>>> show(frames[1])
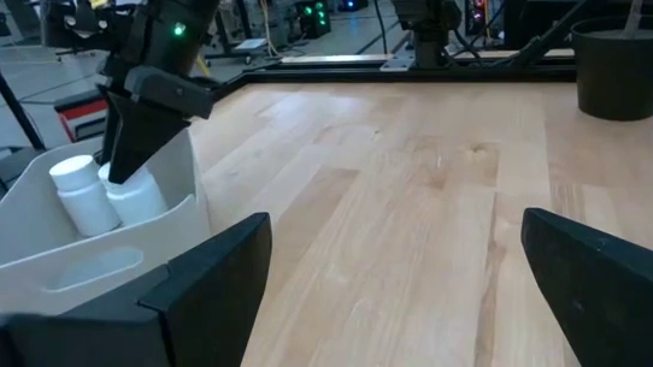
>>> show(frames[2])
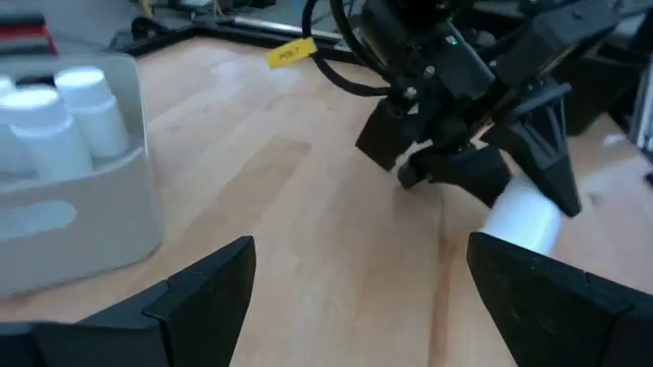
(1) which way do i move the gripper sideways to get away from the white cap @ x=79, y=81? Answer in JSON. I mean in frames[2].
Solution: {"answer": "right"}
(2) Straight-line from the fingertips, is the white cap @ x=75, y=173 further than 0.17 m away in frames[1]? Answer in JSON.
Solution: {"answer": true}
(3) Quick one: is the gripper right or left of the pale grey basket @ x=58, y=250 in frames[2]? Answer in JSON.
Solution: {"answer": "right"}
